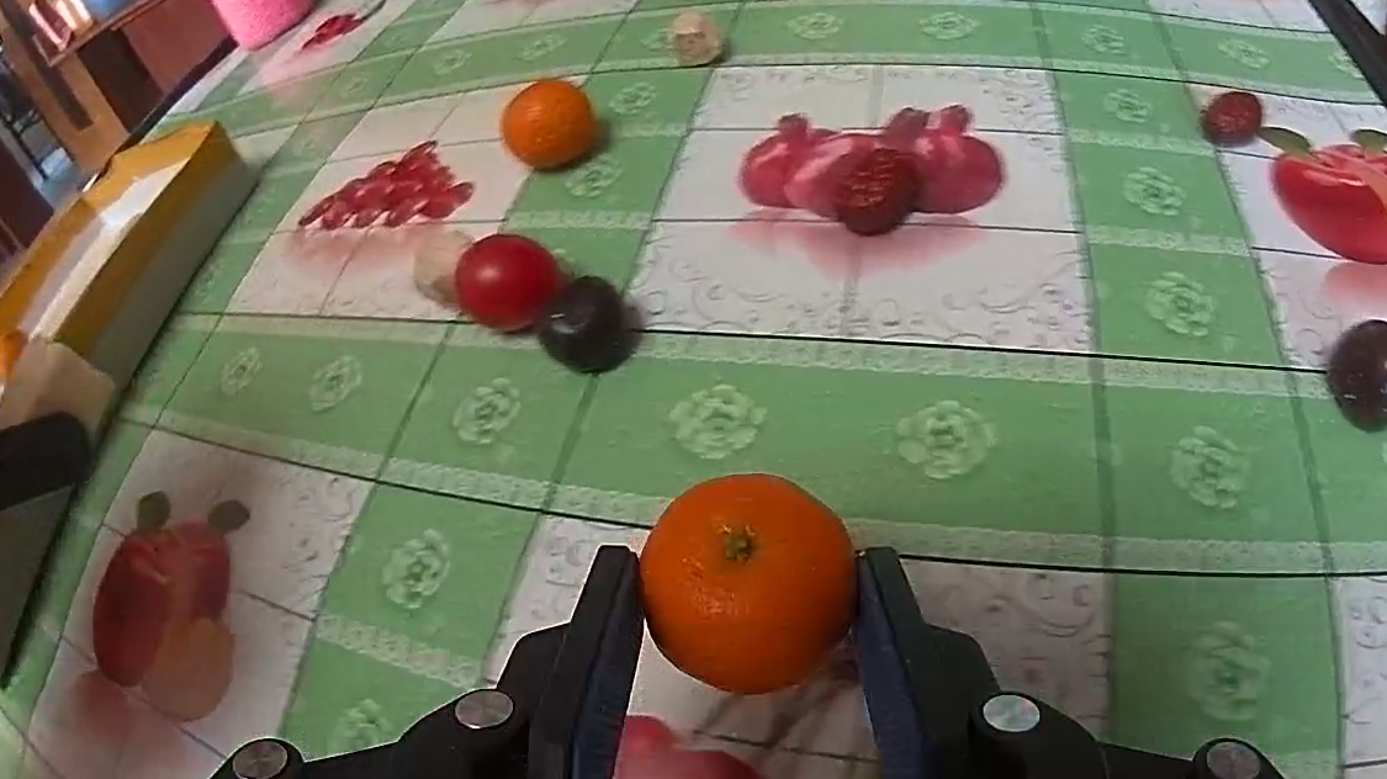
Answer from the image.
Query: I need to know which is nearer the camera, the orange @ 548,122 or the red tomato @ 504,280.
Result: the red tomato
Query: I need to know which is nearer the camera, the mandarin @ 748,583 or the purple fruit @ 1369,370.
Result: the mandarin
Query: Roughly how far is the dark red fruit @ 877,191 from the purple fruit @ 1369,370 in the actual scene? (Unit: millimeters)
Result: 149 millimeters
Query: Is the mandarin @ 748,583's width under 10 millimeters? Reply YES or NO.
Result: NO
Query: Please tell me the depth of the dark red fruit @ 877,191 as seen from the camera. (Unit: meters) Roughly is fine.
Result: 0.22 meters
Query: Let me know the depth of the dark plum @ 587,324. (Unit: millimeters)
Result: 200 millimeters
